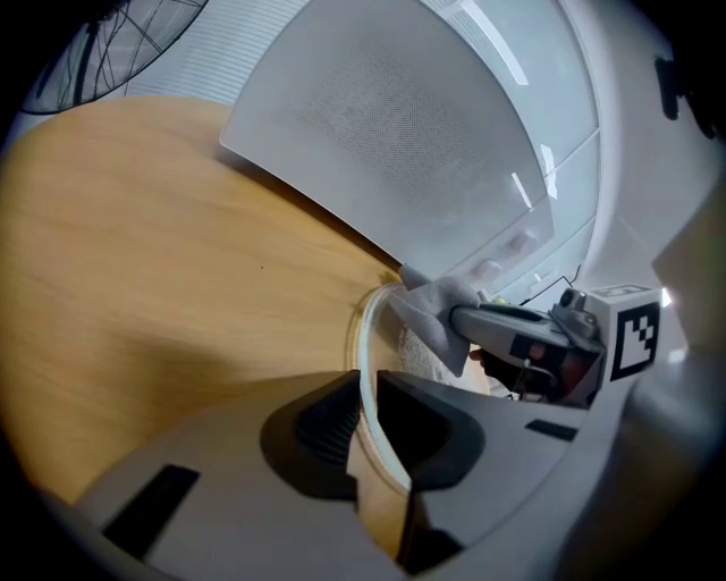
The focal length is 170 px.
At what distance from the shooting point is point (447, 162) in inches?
5.98

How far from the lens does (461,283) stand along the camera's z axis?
15.9 centimetres

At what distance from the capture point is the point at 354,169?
0.527 ft

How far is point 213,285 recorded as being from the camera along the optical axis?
0.288ft

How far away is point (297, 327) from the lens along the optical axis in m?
0.115

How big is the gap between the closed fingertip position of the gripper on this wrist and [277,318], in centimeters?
7.5

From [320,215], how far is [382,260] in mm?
114

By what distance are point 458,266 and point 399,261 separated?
0.102 meters

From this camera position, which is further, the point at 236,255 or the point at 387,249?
the point at 387,249

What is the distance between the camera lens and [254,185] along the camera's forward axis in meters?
0.159

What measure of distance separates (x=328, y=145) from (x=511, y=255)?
1.025 feet

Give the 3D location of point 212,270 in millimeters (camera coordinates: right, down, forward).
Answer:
(-100, -13, 91)

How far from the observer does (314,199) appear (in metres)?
0.183

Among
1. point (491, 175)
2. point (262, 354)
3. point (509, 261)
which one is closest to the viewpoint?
point (262, 354)

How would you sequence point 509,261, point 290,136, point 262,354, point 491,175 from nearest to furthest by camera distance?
point 262,354, point 290,136, point 491,175, point 509,261

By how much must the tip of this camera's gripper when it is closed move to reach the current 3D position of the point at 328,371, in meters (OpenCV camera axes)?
(-0.035, 0.007, 0.009)

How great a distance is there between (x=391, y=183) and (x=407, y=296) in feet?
0.416

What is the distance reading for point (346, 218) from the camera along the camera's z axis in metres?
0.202

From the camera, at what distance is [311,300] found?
0.136 metres

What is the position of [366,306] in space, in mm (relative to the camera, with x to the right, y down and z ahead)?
(3, 17, 168)

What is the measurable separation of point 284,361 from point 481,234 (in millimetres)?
281

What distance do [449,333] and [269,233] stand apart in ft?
0.639

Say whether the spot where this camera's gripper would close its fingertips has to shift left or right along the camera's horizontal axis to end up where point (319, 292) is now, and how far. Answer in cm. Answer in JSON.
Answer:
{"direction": "left", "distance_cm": 4.7}

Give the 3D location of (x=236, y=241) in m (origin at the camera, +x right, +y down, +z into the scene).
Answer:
(-0.101, -0.039, 0.114)

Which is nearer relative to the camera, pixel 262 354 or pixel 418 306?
pixel 262 354

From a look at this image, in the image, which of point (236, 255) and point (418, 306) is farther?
point (418, 306)

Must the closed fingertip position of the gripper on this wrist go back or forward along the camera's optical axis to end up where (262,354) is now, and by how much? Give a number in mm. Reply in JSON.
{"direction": "back", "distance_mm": 20}
